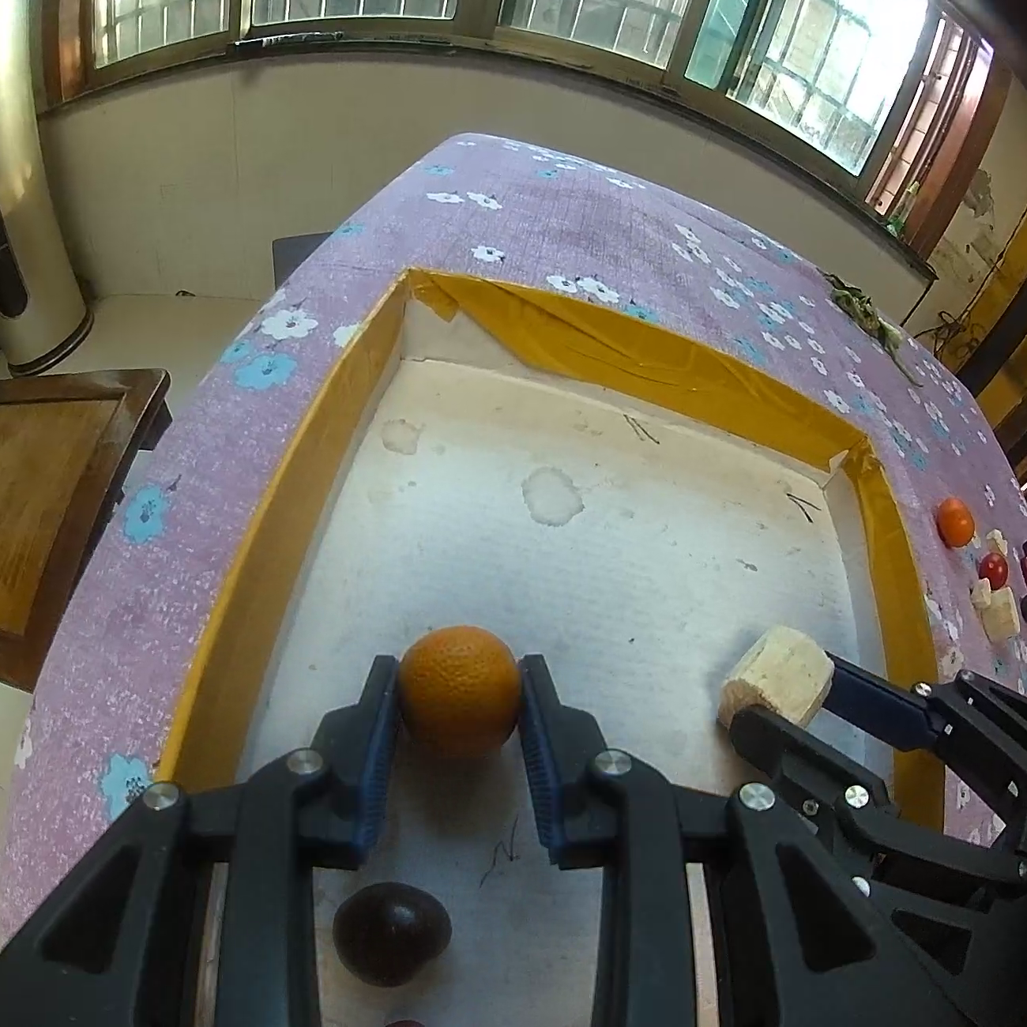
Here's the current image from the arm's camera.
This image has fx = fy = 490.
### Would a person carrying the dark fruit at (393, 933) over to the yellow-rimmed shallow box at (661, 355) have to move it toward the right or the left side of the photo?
Right

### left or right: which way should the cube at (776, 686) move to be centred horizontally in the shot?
Left

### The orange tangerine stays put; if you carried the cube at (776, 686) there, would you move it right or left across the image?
Left

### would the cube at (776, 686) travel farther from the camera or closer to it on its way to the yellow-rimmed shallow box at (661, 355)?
Farther

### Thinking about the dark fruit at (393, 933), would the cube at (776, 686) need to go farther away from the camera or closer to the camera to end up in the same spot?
Closer

